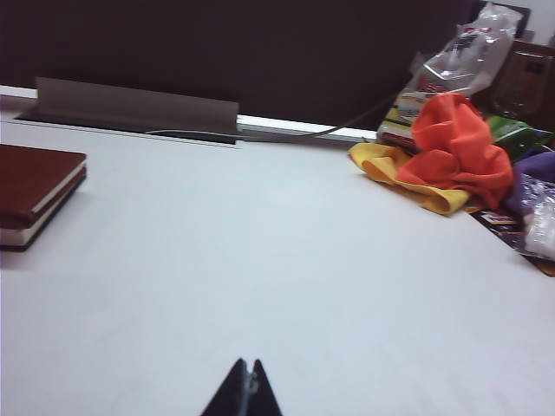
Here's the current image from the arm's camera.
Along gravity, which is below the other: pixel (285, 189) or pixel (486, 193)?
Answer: pixel (285, 189)
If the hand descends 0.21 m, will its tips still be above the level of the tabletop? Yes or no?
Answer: no
